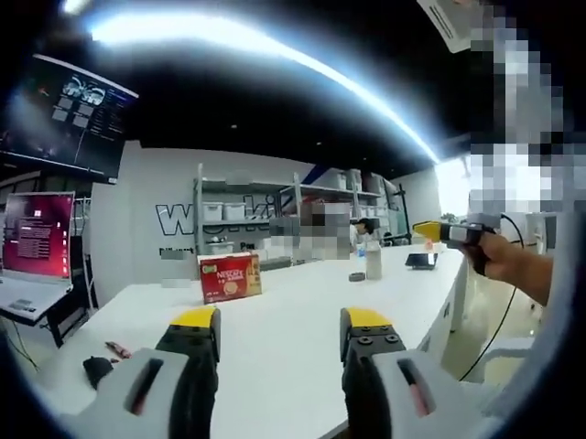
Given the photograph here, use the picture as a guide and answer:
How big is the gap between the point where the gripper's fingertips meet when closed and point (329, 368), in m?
0.237

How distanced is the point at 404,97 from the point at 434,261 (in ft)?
9.247

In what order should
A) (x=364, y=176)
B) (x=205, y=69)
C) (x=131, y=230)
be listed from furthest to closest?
1. (x=364, y=176)
2. (x=131, y=230)
3. (x=205, y=69)

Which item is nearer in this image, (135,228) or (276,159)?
(135,228)

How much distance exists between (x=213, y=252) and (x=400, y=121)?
3498mm

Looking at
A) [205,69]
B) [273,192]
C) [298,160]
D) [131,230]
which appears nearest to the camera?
[205,69]

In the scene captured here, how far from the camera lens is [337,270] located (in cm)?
113.9

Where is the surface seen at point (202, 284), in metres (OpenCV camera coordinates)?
(-0.310, 0.231, 0.642)

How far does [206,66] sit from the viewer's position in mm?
1434

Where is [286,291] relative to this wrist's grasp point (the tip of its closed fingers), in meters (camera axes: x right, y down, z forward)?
(0.000, 0.245, 0.669)

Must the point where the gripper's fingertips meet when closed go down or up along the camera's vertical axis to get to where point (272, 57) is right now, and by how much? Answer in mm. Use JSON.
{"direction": "up", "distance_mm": 1835}

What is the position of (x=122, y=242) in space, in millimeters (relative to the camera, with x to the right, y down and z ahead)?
(-2231, 279, 1909)

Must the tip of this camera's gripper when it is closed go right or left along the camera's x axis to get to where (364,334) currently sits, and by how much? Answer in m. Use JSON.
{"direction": "right", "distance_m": 0.042}

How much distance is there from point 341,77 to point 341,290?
2.122 meters

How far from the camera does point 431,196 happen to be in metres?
4.594

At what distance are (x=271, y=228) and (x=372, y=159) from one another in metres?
3.116

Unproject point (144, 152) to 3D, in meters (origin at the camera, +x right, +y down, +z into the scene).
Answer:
(-2.272, -1.117, 2.319)

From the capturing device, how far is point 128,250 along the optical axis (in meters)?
1.969

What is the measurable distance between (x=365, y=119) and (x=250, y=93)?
1.998 meters

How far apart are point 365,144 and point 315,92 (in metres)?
2.006

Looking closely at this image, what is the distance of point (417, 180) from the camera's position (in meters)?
4.967

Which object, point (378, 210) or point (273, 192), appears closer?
point (273, 192)

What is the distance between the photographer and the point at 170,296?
73.5 centimetres

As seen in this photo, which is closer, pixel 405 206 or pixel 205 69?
pixel 205 69

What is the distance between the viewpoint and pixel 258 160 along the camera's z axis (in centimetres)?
351.6

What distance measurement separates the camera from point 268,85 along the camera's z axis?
1954mm

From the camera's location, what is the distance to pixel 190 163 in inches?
109.84
